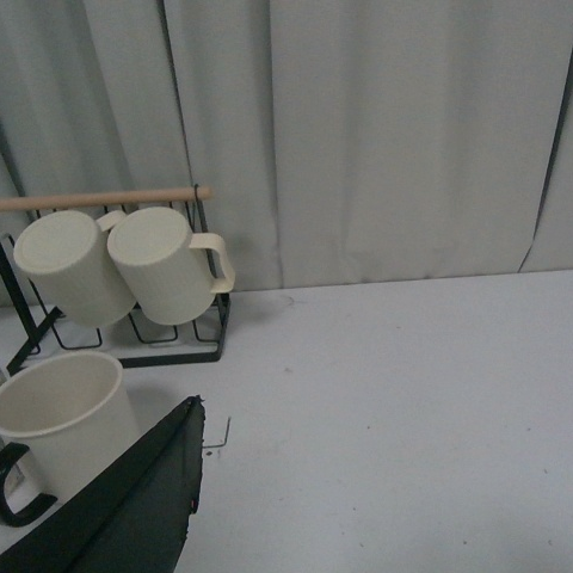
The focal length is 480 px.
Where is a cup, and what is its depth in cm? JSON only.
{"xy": [156, 253], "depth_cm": 42.6}
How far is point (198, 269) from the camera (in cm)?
46.3
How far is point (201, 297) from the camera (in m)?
0.485
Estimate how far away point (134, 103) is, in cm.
48.3
